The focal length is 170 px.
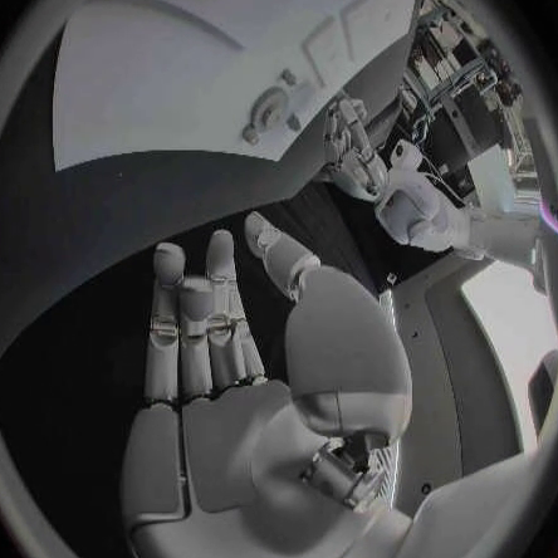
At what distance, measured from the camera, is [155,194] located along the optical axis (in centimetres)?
17.7

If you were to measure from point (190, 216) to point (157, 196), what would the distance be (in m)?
0.12

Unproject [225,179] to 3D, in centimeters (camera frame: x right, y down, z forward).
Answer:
(-9.9, -15.3, 29.1)

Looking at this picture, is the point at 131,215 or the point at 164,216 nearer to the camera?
the point at 131,215

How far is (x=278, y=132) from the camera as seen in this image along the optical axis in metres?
0.27

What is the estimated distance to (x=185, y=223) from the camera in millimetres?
305

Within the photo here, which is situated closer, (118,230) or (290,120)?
(118,230)

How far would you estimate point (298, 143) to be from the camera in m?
0.38

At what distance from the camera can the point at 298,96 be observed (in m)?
0.21

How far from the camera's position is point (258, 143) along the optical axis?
26.2 cm

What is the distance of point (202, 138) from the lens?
6.57 inches

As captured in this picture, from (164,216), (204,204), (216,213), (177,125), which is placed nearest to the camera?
(177,125)

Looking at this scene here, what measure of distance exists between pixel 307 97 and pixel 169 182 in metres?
0.24

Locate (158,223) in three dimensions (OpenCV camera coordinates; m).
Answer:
(-0.196, -0.076, 0.231)

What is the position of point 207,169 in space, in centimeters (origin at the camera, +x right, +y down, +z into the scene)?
(-10.8, -13.8, 22.8)

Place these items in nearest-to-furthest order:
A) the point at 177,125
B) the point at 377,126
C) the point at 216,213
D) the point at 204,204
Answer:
the point at 177,125
the point at 204,204
the point at 216,213
the point at 377,126

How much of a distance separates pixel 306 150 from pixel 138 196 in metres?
0.44

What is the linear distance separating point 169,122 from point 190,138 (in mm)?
39

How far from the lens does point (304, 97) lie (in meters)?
0.22

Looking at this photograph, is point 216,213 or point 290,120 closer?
point 290,120

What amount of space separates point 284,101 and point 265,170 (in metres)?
0.20

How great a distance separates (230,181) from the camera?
0.31m

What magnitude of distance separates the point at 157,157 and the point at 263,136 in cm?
17.8
